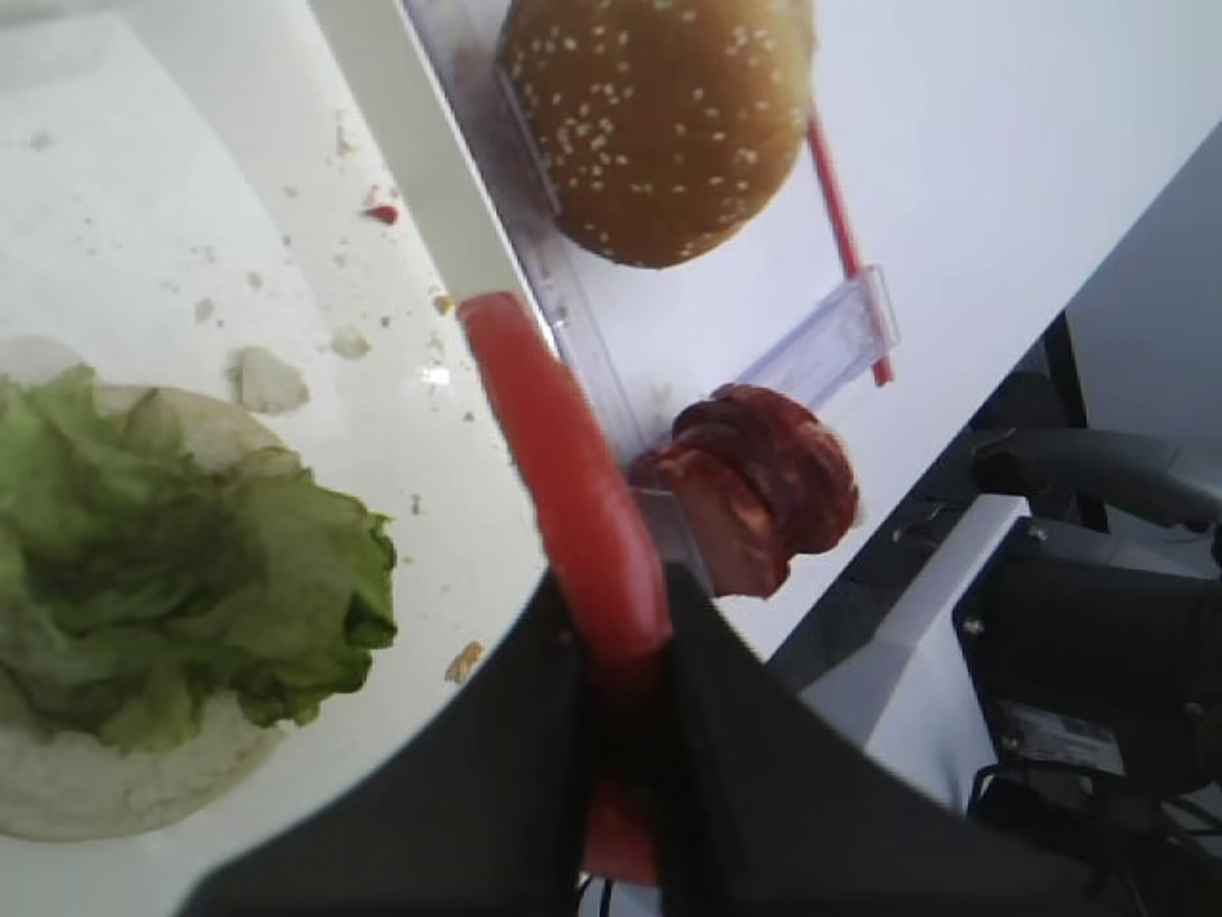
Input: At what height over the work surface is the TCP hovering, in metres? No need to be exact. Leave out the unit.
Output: 0.14
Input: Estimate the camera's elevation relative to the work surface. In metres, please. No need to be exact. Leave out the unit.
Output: 0.22
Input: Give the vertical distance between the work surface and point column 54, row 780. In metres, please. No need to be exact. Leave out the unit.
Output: 0.02
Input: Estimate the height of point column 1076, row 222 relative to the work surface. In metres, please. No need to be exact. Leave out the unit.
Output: 0.00
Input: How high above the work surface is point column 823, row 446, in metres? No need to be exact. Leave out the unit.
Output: 0.06
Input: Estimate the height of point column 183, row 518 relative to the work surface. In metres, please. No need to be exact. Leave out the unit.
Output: 0.06
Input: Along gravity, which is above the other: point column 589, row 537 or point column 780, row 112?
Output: point column 589, row 537
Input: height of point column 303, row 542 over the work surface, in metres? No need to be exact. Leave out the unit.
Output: 0.05
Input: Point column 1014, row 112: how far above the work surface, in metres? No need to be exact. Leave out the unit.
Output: 0.00
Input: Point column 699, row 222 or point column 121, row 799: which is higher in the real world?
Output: point column 699, row 222
